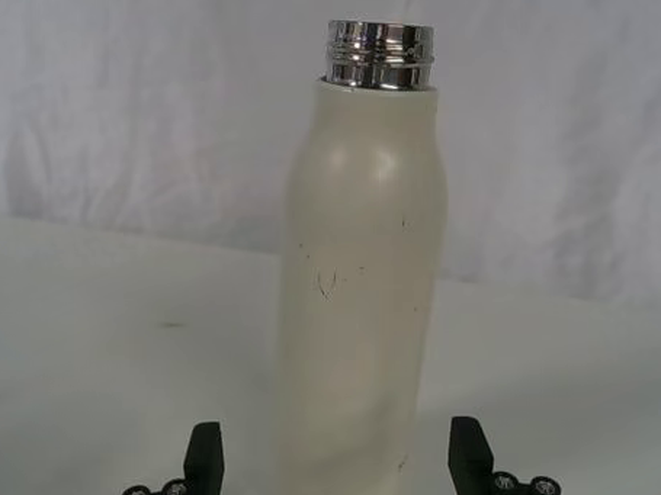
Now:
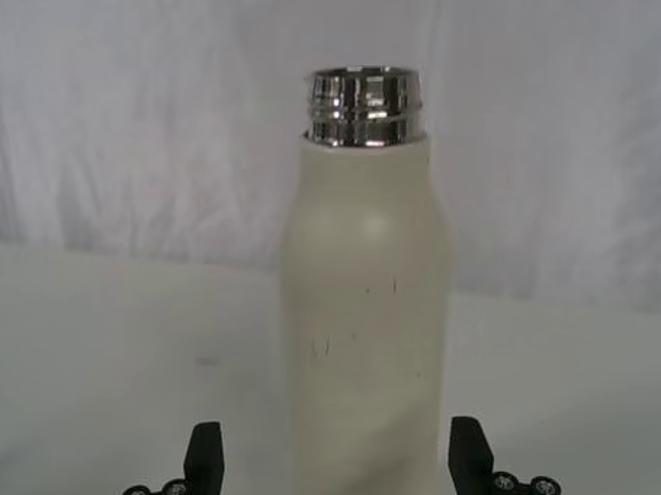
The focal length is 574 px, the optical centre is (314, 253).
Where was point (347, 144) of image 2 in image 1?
[365, 86]
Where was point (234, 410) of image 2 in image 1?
[202, 378]
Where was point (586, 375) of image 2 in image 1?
[530, 350]
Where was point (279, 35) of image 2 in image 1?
[252, 13]
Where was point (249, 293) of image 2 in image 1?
[207, 267]
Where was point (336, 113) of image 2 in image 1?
[356, 56]
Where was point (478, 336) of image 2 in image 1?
[431, 313]
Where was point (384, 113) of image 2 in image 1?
[401, 60]
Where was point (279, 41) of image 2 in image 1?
[252, 19]
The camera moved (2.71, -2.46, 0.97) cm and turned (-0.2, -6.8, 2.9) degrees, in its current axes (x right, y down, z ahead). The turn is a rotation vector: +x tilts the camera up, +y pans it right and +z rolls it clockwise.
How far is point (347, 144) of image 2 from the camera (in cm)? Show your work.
Match in image 1: (365, 86)
Lens distortion: small
With the camera's turn undone = (365, 86) rotated by (0.2, 6.8, -2.9) degrees = (426, 77)
Disparity in x = 426 - 347 = 79 px
Pixels from centre = 426 - 314 = 112 px
Depth = (focal length × move right - pixels from centre × move ahead) / disparity = (574 × 2.71 - 112 × 0.97) / 79 = (1555.54 - 108.64) / 79 = 1446.9 / 79 = 18.3 cm
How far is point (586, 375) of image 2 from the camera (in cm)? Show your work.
Match in image 1: (530, 350)
Lens distortion: small
With the camera's turn undone = (530, 350) rotated by (0.2, 6.8, -2.9) degrees = (617, 340)
Disparity in y = 340 - 375 = -35 px
Pixels from centre = 340 - 253 = 87 px
Depth = (focal length × move down - pixels from centre × move ahead) / disparity = (574 × (-2.46) - 87 × 0.97) / (-35) = (-1412.04 - 84.39) / (-35) = -1496.43 / (-35) = 42.8 cm
